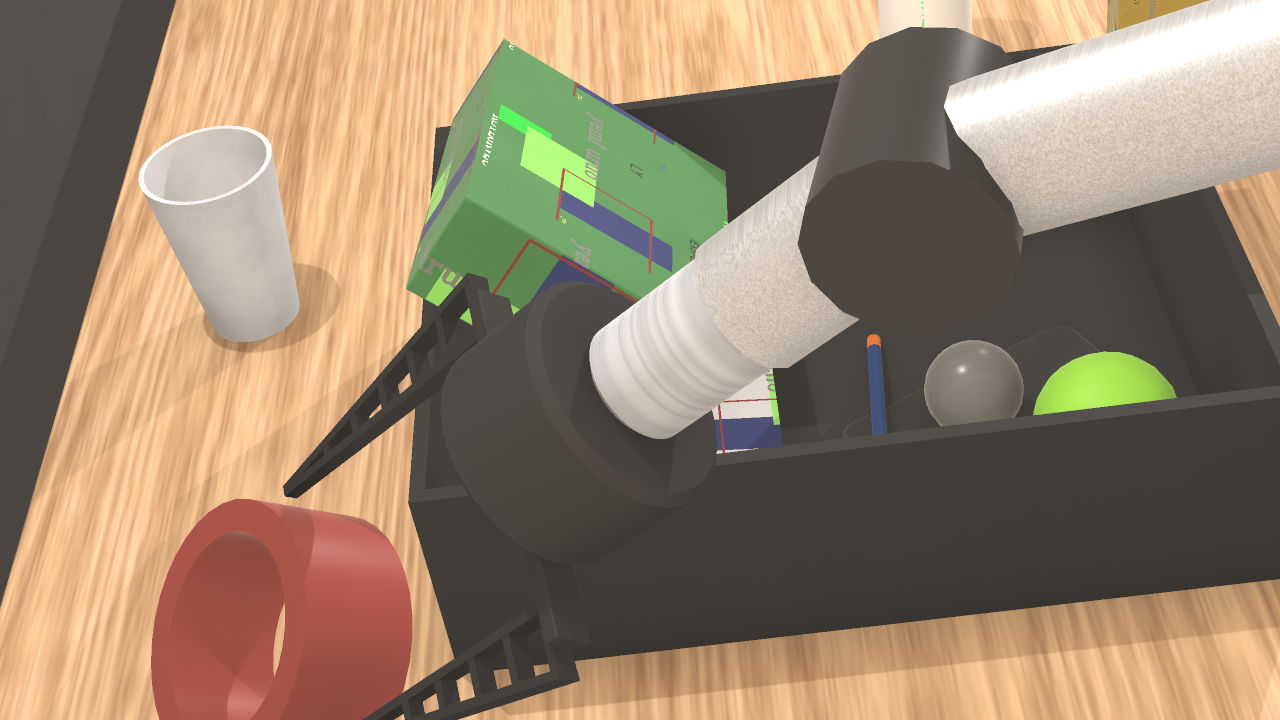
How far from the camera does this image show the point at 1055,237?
43.92 inches

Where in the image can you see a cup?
(226, 228)

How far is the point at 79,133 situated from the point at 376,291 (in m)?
0.421

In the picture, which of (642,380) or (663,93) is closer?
(642,380)

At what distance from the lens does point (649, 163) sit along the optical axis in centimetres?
101.4

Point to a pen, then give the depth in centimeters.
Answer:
(876, 385), 101.6 centimeters

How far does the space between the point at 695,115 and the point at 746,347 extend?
0.526 metres

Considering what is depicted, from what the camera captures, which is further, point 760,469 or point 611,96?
point 611,96

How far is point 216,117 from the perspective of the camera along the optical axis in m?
1.342

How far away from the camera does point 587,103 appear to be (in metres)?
1.030

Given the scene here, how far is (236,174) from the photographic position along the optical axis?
3.726 ft

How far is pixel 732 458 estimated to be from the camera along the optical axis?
0.843m

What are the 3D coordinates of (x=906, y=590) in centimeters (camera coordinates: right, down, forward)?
(12.7, 10.9, 90.0)

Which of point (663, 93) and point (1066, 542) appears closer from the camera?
point (1066, 542)

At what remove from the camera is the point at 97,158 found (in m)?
1.496

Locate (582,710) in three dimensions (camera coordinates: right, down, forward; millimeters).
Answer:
(-27, 166, 900)

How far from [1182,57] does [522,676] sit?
287 millimetres

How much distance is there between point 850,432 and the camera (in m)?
1.002

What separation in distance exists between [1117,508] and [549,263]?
0.284 m
